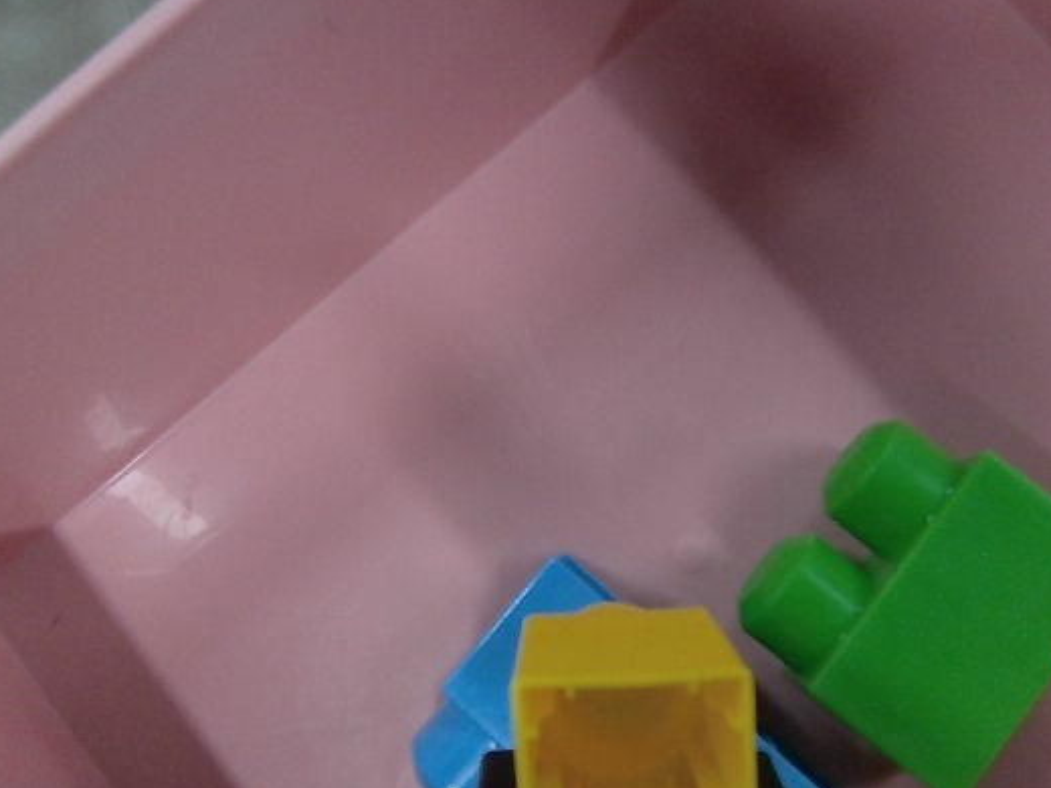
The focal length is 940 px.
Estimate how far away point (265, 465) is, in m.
0.246
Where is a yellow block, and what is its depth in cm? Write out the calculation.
Location: (631, 700)
Edge pixels: (518, 773), (754, 773)
Size in pixels = 754 - 518 = 236 px
True size ≈ 3.4 cm
Depth = focal length × true size / size in pixels = 940 × 3.4 / 236 = 13.5 cm
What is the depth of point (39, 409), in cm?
20.1
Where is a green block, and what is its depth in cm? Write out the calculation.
Location: (932, 641)
Edge pixels: (838, 714), (1016, 471)
Size in pixels = √((1016 - 838)² + (714 - 471)²) = 301 px
True size ≈ 6.5 cm
Depth = focal length × true size / size in pixels = 940 × 6.5 / 301 = 20.3 cm
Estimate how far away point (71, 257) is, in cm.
16.9
